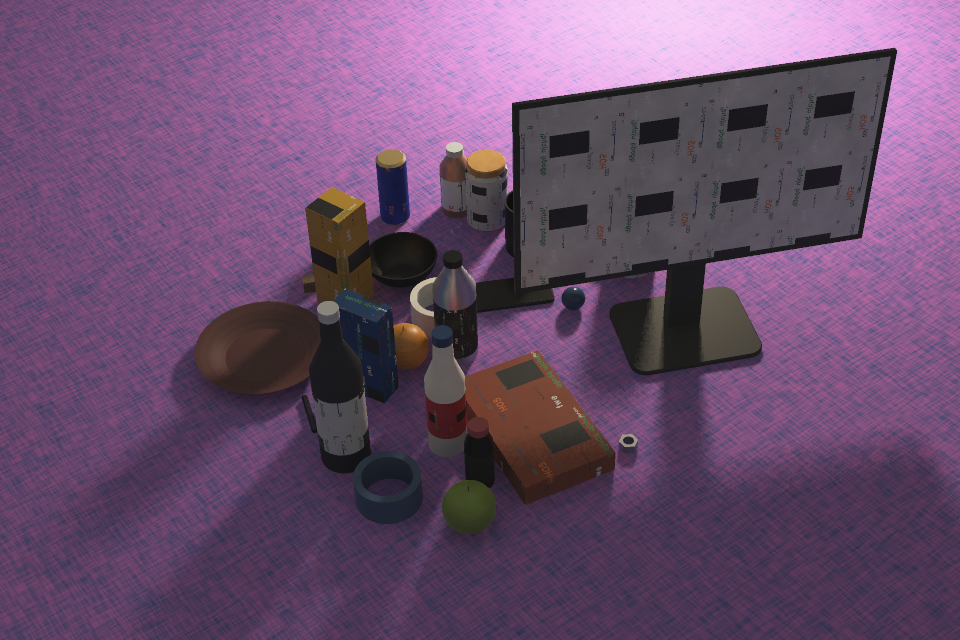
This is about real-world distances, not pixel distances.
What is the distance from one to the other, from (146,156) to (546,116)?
1.04 meters

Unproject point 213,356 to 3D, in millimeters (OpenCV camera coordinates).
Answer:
(-431, 59, 2460)

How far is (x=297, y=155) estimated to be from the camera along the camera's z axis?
287.5 cm

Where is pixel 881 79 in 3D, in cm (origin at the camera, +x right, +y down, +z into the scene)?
(58.6, -35.1, 222.0)

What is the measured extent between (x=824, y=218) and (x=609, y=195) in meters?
0.37

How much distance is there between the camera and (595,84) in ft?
9.93

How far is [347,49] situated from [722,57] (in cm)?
76.8

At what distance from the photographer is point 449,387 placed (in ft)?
7.24

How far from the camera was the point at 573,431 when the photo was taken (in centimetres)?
228.0

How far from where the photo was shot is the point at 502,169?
261.6 cm

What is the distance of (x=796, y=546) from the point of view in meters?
2.16

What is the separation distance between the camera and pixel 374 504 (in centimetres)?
218.3

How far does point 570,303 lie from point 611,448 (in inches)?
13.45

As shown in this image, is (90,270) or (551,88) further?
(551,88)

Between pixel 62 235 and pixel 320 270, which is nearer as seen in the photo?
pixel 320 270

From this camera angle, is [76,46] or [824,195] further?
[76,46]

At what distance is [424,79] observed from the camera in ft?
10.02
